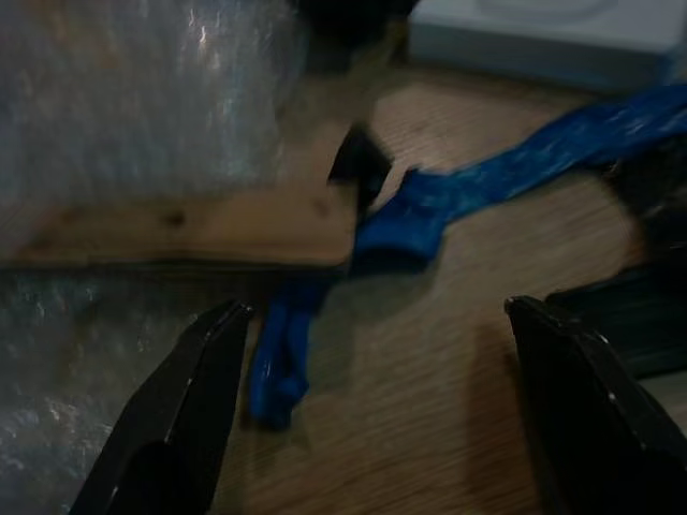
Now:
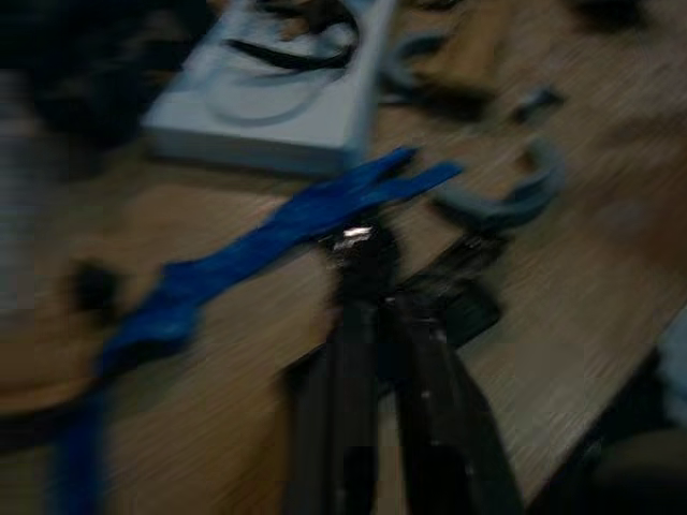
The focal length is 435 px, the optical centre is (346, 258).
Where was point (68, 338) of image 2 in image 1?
[332, 207]
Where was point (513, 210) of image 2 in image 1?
out of view
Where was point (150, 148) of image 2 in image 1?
[401, 50]
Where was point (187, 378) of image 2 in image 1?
[448, 284]
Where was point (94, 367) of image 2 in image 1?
[355, 245]
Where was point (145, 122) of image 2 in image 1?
[410, 14]
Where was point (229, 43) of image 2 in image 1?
out of view
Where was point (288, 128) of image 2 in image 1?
[585, 27]
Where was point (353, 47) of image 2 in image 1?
out of view
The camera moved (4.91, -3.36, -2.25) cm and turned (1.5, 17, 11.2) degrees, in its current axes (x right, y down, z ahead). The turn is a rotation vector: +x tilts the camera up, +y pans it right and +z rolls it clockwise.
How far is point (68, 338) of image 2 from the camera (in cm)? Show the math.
Match in image 1: (332, 207)
Lens distortion: small
With the camera's turn undone = (332, 207) rotated by (-1.5, -17, -11.2) degrees = (189, 233)
Parallax in x = 189 - 68 = 121 px
Pixels from centre = 189 - 346 = -157 px
Depth = (focal length * move right - pixels from centre * move ahead) / parallax = (435 * 4.91 - (-157) * (-2.25)) / 121 = (2135.85 - 353.25) / 121 = 1782.6 / 121 = 14.7 cm
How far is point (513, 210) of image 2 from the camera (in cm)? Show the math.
Match in image 1: out of view, so can't triangulate
Depth by eye ~ 18.5 cm
